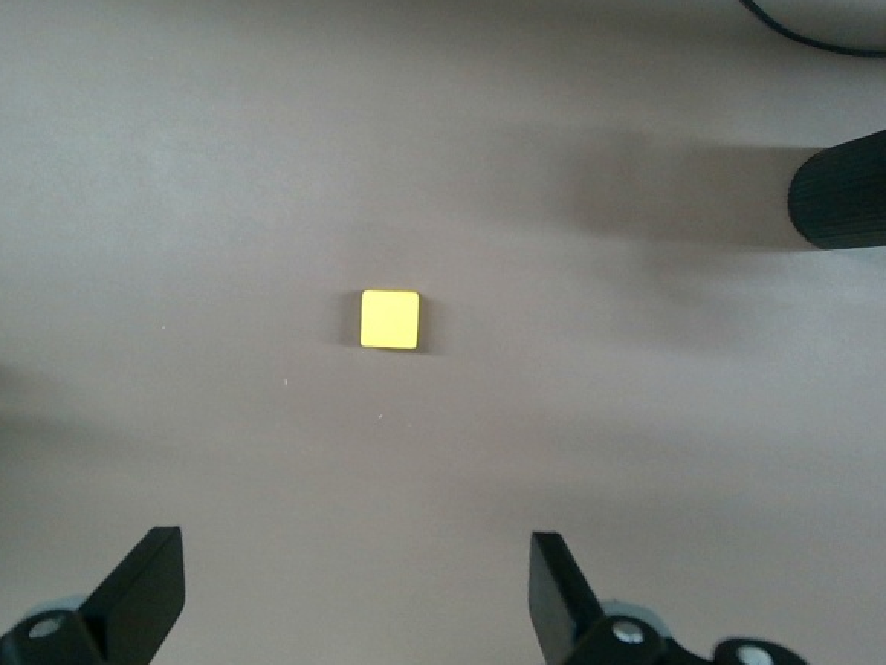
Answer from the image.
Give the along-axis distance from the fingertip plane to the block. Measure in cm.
Around 36.5 cm
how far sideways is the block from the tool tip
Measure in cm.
0.5 cm to the right
